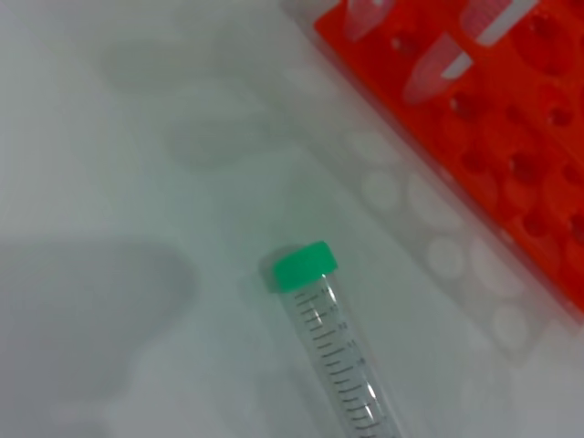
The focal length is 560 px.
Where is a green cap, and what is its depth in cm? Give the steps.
Location: (303, 266)
Opposite edges: (276, 280), (332, 253)
Size in pixels = sqrt((332 - 276)^2 + (280 - 253)^2) = 62 px
Real size ≈ 2.0 cm
Depth = focal length * real size / size in pixels = 560 * 2.0 / 62 = 18.1 cm
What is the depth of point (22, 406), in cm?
15.1
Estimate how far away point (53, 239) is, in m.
0.166
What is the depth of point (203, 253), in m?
0.180
